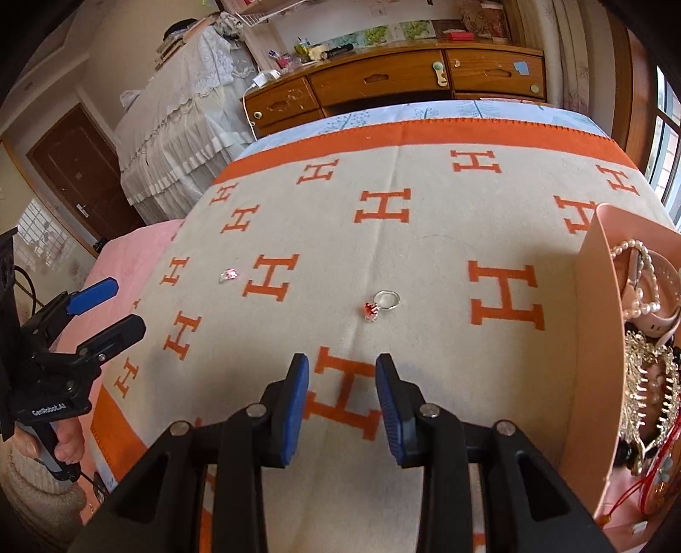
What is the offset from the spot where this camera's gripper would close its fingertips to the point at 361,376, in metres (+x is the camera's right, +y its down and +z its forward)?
(0.010, 0.009, 0.009)

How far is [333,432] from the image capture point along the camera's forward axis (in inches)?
4.94

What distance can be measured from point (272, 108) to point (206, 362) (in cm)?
107.8

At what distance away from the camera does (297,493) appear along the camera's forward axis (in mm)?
110

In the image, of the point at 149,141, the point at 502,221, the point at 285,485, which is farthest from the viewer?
the point at 149,141

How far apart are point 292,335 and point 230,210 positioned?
22.8 centimetres

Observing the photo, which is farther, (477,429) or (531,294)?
(531,294)

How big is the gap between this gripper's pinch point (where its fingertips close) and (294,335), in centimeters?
5.2

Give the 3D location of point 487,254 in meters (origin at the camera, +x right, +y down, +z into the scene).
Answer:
(0.095, -0.025, 0.149)

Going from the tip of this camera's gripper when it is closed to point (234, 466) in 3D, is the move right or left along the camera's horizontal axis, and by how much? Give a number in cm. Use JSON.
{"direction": "left", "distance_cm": 2.9}

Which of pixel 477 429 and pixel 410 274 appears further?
pixel 410 274

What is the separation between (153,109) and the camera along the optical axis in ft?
3.142

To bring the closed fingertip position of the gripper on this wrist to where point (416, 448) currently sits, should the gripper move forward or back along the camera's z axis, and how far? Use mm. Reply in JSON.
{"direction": "back", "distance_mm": 62}

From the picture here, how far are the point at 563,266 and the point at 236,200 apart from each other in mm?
366

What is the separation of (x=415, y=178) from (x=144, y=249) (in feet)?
3.129

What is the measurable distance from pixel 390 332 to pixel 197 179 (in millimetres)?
1510

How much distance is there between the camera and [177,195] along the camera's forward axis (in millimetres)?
1324

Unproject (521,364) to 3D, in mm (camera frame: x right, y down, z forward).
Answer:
(94, 37, 108)

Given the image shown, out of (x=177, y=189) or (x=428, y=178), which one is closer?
(x=428, y=178)

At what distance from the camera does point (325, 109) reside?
833 mm

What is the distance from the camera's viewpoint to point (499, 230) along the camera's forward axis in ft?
0.509

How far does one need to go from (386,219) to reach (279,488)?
20.2 centimetres

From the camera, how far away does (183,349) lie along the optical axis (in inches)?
7.93

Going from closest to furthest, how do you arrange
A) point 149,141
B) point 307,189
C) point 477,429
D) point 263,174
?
1. point 477,429
2. point 307,189
3. point 263,174
4. point 149,141

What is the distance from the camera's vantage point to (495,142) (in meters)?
0.211

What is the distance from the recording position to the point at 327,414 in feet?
0.435

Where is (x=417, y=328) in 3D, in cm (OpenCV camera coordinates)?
(4.3, 2.0, 14.2)
